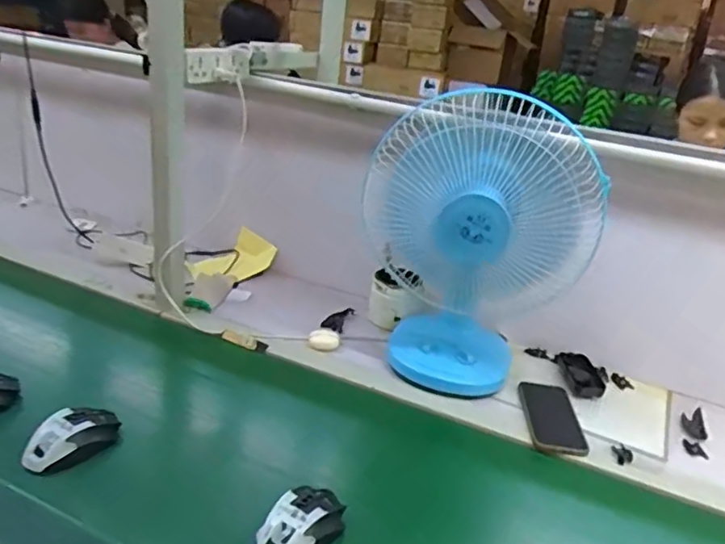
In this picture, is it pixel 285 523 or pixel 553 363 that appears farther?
pixel 553 363

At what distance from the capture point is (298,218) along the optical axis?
1.503 meters

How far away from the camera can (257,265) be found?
4.102 feet

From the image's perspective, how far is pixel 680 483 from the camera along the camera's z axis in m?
0.805

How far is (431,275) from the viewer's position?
963mm

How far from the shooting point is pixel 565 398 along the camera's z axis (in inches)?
37.35

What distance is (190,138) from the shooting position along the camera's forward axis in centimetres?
104.4

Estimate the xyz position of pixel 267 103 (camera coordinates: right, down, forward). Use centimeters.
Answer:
(-17.4, -31.0, 109.1)

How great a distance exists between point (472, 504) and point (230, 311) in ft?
1.766

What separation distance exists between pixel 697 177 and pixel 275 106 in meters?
0.711

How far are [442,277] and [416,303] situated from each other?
135mm

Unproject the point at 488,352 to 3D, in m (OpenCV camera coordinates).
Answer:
(0.217, 0.138, 1.017)

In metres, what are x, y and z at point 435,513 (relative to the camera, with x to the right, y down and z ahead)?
(0.107, 0.354, 0.869)

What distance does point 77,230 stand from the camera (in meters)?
1.335

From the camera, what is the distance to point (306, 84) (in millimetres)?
1143

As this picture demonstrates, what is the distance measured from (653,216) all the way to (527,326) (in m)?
0.281

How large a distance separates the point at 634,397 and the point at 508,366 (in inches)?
8.26

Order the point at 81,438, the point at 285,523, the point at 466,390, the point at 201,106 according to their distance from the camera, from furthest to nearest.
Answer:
the point at 201,106 → the point at 466,390 → the point at 81,438 → the point at 285,523

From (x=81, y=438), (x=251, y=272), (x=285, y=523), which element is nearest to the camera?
(x=285, y=523)

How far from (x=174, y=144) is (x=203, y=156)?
0.052 m

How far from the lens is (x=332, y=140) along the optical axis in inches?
50.92

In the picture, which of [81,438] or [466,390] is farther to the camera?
[466,390]

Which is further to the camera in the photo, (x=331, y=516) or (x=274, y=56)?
(x=274, y=56)
